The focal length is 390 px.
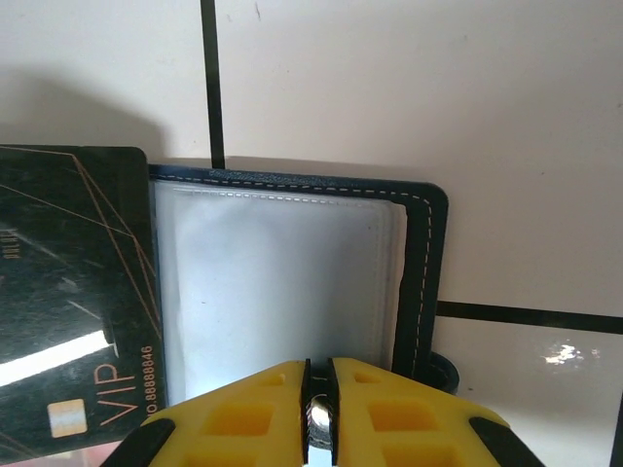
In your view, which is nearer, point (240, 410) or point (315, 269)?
point (240, 410)

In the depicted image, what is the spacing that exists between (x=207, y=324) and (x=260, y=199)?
0.039m

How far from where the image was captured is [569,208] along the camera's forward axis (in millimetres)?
80

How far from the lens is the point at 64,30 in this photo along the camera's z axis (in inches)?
4.20

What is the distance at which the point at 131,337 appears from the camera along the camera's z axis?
4.17 inches

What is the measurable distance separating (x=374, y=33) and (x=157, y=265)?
0.080 m

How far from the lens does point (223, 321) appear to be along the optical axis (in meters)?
0.105

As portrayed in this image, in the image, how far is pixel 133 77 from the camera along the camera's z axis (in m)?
0.104

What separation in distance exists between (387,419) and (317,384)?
1.12 inches

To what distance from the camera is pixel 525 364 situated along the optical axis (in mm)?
90

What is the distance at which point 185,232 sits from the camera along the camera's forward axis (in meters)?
0.103

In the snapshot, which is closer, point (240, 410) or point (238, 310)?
point (240, 410)

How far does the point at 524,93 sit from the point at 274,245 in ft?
0.210

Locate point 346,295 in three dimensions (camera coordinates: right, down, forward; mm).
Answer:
(8, 14, 94)

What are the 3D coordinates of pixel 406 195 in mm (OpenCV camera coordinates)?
(22, -10, 87)

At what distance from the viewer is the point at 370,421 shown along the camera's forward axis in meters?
0.063

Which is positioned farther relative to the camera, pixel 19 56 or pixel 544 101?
pixel 19 56
